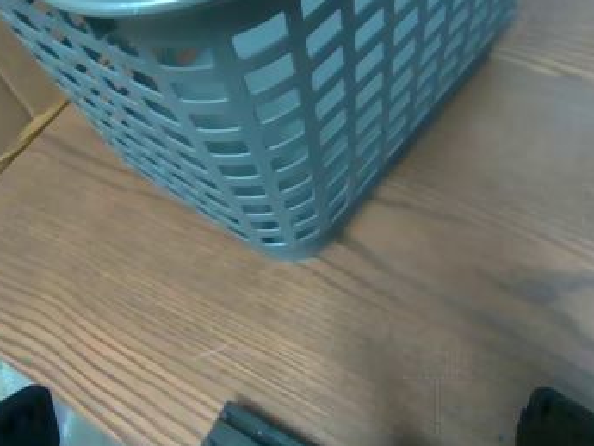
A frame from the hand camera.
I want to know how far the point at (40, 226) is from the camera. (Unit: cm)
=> ~51 centimeters
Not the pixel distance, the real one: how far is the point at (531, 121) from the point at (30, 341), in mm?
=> ~457 millimeters
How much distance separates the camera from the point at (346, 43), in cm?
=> ~27 centimeters
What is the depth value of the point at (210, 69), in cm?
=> ~23 centimeters
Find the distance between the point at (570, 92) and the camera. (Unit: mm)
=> ~491 millimeters
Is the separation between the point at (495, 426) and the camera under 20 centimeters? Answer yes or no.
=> no
